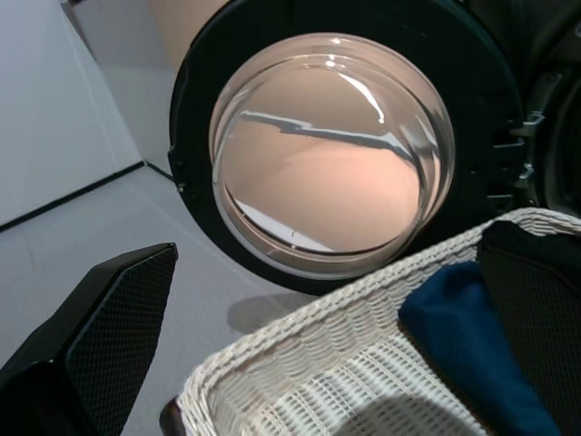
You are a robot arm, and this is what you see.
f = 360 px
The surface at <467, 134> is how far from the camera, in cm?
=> Roughly 37.9cm
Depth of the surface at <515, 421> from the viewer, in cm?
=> Roughly 24.1cm
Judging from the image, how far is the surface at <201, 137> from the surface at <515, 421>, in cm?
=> Roughly 41.6cm
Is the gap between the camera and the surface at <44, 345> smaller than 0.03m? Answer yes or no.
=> No
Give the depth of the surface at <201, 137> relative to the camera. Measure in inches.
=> Roughly 17.7in
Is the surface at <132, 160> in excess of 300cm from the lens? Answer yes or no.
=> No
